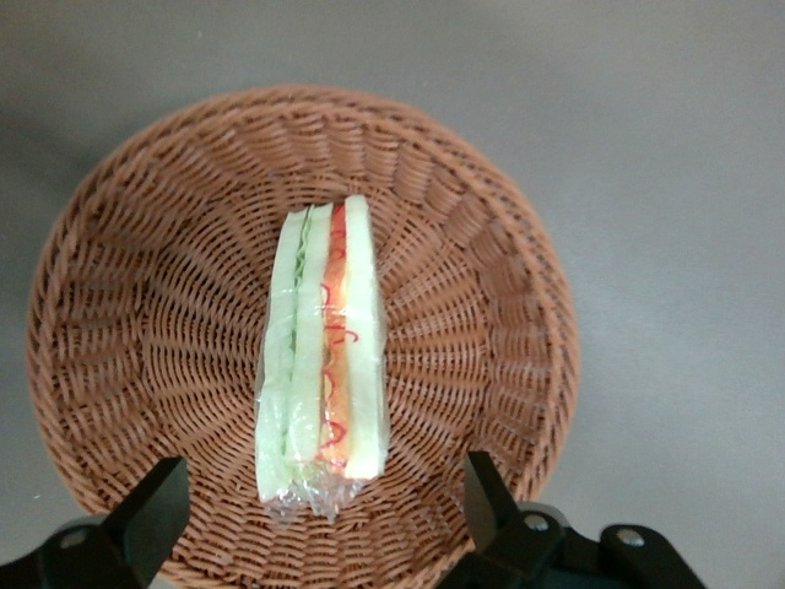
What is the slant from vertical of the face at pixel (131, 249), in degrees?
34
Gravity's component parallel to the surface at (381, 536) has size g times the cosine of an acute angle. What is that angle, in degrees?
25
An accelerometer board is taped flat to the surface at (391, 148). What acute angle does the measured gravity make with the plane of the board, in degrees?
33
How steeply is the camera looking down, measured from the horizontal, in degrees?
82
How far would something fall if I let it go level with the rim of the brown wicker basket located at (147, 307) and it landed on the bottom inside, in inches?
1.8
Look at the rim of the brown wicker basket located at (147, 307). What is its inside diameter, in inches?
10.3
